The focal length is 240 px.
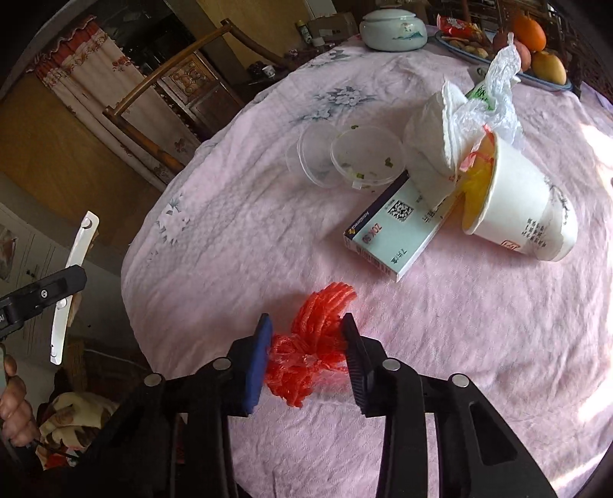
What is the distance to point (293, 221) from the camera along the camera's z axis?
19.5 centimetres

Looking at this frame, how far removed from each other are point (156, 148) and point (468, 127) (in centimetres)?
69.9

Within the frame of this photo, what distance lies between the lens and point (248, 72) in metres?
1.35

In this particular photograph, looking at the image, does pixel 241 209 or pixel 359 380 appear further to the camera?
pixel 241 209

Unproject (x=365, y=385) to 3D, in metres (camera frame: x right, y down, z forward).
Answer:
(0.020, 0.043, 0.073)

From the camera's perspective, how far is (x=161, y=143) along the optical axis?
122.5 cm

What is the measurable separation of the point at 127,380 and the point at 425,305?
1.48 m

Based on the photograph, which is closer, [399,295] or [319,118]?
[399,295]

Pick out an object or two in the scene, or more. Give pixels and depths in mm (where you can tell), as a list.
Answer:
- small box (398, 226): 140 mm
- red mesh net (310, 352)
- fruit plate (536, 72)
- white lidded jar (392, 27)
- tipped paper cup (528, 207)

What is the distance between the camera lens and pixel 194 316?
0.19m

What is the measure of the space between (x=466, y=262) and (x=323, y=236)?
10.6cm

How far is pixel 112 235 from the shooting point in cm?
116.6

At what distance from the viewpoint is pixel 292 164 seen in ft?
0.75

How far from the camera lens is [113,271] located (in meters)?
1.00

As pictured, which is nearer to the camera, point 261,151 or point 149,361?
point 149,361

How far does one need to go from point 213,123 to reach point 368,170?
2.474 ft

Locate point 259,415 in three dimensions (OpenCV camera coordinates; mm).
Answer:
(-32, 103, 132)

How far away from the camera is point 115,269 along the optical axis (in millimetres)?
1043
